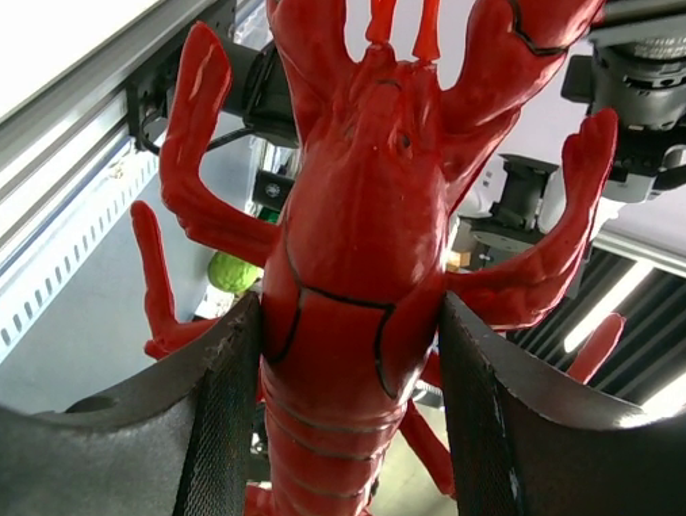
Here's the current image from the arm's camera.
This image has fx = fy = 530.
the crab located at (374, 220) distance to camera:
114 mm
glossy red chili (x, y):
not visible
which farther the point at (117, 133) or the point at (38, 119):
the point at (117, 133)
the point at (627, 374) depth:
2987 mm
